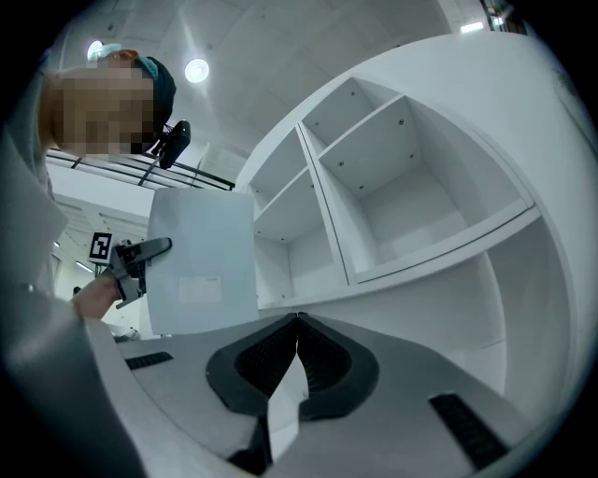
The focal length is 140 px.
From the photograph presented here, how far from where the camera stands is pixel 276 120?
137.13 inches

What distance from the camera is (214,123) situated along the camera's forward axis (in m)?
2.706

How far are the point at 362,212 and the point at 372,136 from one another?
0.719 ft

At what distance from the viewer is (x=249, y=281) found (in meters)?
0.307

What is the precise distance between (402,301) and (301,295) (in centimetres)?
39.0

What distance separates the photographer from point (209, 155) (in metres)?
3.072

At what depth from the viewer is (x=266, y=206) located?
47.9 cm

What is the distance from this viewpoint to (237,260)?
0.301 meters

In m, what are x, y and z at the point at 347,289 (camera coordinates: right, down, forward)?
(0.075, 0.078, 0.207)

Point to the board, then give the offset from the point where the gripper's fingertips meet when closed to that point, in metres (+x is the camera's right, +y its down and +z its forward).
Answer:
(201,262), offset (-0.197, -0.005, 0.153)

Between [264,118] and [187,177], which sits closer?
[187,177]

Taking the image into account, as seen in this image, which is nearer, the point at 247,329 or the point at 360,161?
the point at 247,329

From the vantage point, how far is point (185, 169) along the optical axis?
2056mm

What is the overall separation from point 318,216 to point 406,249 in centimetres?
33.5

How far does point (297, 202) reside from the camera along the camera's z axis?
18.44 inches

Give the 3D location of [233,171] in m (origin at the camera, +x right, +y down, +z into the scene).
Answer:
(-1.908, -1.988, 3.644)

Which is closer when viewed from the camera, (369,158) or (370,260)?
(370,260)

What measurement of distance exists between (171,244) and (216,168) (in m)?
4.191
